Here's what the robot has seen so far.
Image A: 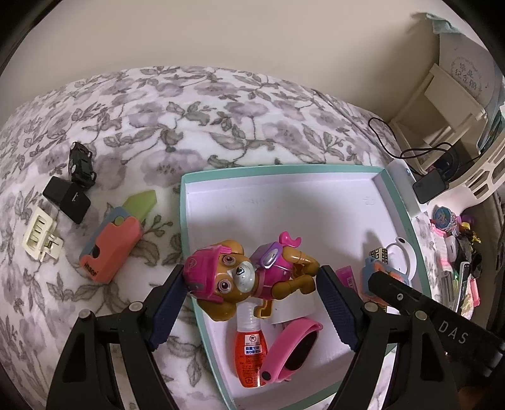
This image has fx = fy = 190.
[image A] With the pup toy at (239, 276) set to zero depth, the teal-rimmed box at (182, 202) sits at 2.4 inches.
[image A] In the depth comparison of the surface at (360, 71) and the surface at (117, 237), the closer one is the surface at (117, 237).
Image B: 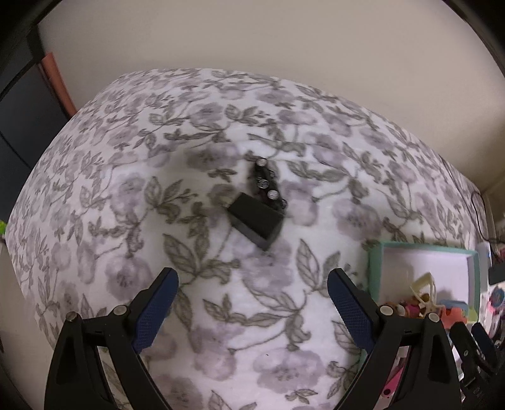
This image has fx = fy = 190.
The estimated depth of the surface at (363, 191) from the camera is 9.0 inches.
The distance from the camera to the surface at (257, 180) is 8.3 inches.
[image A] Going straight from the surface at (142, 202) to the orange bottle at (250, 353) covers 6.4 inches.
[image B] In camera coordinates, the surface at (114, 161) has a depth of 10.0 inches.
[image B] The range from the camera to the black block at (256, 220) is 6.9 inches.
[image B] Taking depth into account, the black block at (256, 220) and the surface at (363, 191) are 6.2 inches apart.
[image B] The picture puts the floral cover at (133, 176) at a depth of 9.4 inches.
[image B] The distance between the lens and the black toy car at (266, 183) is 8.0 inches.
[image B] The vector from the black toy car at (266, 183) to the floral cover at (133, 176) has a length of 7.6 inches.
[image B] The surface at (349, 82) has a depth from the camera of 12.0 inches.
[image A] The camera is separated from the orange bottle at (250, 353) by 4.8 inches.
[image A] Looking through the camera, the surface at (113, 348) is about 4.3 inches away.
